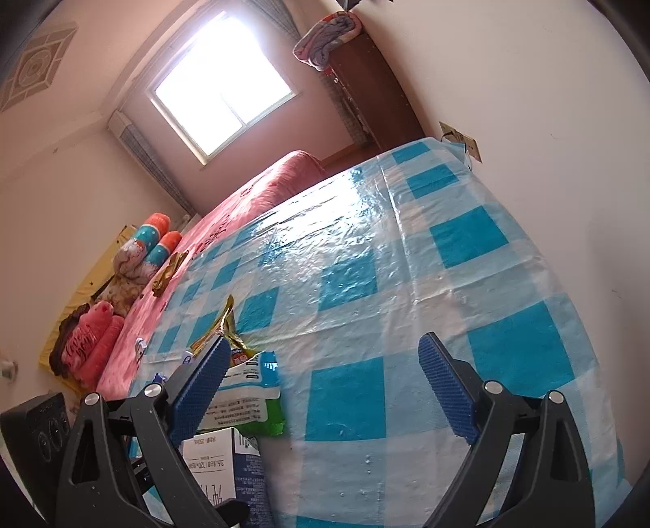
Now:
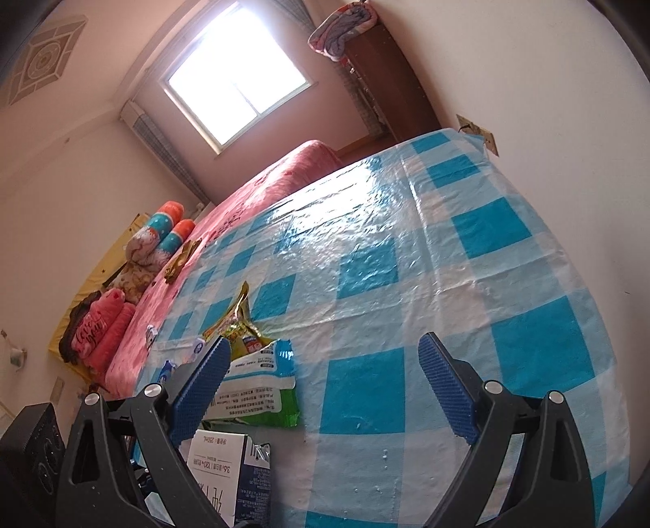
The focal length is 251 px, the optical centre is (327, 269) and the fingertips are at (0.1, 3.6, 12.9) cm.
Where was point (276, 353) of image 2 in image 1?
[261, 364]
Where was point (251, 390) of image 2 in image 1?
[238, 400]
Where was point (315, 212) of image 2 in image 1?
[298, 224]
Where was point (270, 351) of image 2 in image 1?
[255, 362]
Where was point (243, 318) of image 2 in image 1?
[228, 331]
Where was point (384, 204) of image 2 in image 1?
[364, 216]
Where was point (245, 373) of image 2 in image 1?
[232, 384]
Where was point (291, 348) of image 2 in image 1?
[275, 359]
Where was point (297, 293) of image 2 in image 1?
[281, 305]
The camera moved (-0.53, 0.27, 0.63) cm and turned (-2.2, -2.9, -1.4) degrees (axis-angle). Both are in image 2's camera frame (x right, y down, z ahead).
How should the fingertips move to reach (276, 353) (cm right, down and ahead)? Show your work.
Match in image 1: (261, 364)
Lens distortion: small
Without the rotation = (261, 364) rotated by (2.2, 2.9, 1.4) degrees = (273, 351)
Parallax in x = 273 − 276 = -3 px, too small to triangulate
Estimated depth ≈ 18.5 cm
Right of the camera ≈ -4.0 cm
Down from the camera ≈ 6.5 cm
From the fingertips = (right, down, depth) − fingertips = (-4.0, 6.5, 18.5) − (0.1, 3.6, 12.9) = (-4.1, 2.9, 5.6) cm
If I closed now, would that point be between the fingertips? no
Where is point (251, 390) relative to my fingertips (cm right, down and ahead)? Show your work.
Match in image 1: (238, 400)
Lens distortion: too large to triangulate
Estimated depth ≈ 16.2 cm
Right of the camera ≈ -5.5 cm
Down from the camera ≈ 8.8 cm
From the fingertips = (right, down, depth) − fingertips = (-5.5, 8.8, 16.2) − (0.1, 3.6, 12.9) = (-5.6, 5.2, 3.3) cm
If I closed now, would that point be between the fingertips? no
